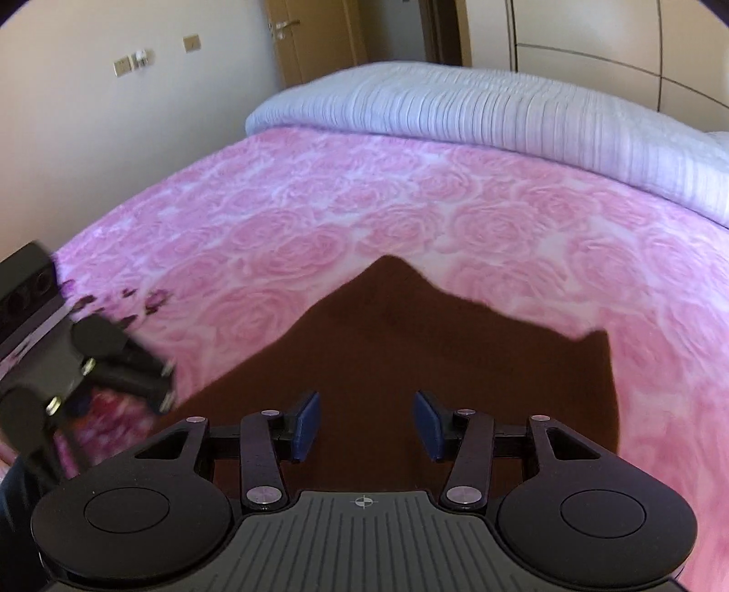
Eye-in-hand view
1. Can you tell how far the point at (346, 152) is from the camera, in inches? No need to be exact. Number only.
26
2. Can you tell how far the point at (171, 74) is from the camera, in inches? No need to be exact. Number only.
45
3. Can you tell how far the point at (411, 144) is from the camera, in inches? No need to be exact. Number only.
25
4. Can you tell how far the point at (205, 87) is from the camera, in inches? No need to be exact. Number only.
52
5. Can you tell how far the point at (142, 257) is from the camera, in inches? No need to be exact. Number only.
18
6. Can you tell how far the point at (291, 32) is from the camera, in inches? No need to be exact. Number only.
56
